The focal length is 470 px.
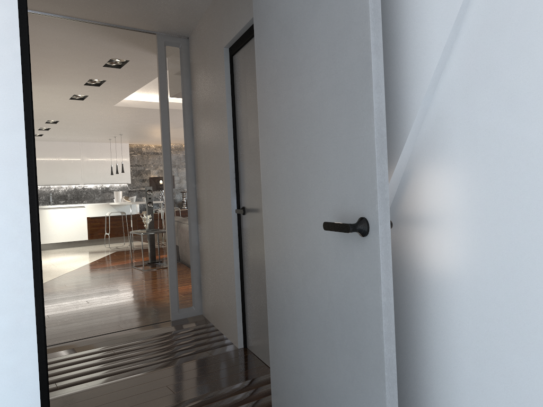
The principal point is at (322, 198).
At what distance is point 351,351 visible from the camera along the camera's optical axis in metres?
1.51

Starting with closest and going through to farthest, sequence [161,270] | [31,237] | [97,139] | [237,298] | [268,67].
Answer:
[31,237] < [268,67] < [237,298] < [161,270] < [97,139]

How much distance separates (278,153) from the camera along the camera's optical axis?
1970 mm

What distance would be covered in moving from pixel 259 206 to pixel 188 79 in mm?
1882

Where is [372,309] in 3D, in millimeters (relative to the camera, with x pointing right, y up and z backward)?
(148, -331, -1390)

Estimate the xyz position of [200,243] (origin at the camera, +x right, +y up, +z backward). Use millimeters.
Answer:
(-1096, -399, -4168)

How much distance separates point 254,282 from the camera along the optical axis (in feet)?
9.99

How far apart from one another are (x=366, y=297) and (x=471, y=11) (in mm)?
853

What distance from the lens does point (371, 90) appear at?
1336mm

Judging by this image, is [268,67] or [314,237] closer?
[314,237]

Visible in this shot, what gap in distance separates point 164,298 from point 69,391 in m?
2.36

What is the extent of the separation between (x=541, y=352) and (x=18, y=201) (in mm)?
1616

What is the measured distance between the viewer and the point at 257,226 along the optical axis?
2.94 m

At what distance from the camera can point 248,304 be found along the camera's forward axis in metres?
3.18

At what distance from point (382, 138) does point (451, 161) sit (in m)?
0.20

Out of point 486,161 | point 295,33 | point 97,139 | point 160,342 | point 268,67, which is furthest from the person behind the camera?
point 97,139

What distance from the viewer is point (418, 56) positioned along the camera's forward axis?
4.47 feet

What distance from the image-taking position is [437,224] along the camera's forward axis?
1.38 m

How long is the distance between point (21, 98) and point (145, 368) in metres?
2.00

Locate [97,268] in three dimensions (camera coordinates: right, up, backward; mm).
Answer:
(-3546, -1102, -7332)

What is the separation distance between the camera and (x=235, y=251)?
128 inches

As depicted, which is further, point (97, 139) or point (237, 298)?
point (97, 139)
